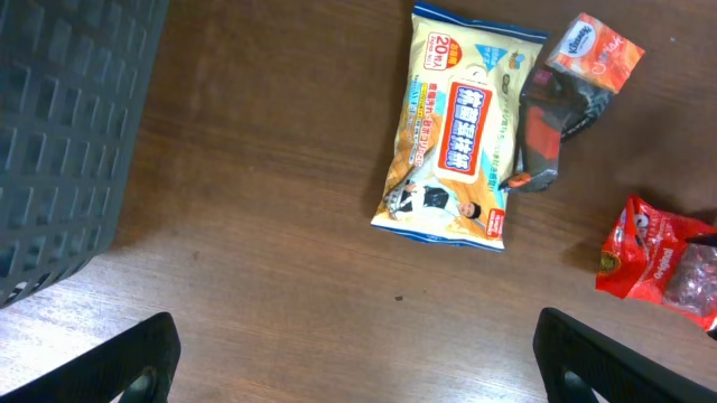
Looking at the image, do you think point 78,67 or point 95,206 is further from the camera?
point 95,206

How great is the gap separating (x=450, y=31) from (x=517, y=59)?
72 mm

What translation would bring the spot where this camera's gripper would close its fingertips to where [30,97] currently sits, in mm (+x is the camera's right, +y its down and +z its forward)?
(-198, -97, 122)

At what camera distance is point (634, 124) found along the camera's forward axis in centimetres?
39.0

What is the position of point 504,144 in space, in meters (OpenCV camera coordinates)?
(0.144, -0.057, 0.360)

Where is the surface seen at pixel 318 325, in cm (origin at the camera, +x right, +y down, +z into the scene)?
(-4.3, 12.9, 38.1)

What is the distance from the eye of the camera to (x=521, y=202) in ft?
1.27

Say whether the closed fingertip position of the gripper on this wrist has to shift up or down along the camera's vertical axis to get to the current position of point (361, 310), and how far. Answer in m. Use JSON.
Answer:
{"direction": "down", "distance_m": 0.080}

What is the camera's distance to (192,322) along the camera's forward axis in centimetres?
37.7

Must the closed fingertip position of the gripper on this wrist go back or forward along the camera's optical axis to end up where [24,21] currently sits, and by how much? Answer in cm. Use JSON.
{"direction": "forward", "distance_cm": 10.4}

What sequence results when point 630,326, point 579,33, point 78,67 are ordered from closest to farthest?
point 78,67, point 579,33, point 630,326

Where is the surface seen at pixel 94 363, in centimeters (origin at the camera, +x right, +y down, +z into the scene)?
(-4.9, 3.0, 6.7)

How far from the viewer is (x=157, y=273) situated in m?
0.38

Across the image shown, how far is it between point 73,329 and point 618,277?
0.56m

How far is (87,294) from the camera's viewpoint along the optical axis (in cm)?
37.3

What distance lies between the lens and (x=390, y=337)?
38.4cm

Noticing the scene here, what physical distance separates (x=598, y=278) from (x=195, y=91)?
0.46 meters

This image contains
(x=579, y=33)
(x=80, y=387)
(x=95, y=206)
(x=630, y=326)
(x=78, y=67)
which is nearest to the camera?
(x=80, y=387)

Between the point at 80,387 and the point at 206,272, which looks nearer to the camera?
the point at 80,387

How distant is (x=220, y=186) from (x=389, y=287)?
205mm

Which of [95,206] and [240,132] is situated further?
[240,132]

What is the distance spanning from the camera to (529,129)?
36.0 centimetres

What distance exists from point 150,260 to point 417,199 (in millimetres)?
280

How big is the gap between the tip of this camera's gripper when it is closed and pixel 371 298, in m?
0.29

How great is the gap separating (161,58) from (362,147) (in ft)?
0.74

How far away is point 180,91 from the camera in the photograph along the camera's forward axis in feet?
1.23

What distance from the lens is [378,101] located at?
0.38m
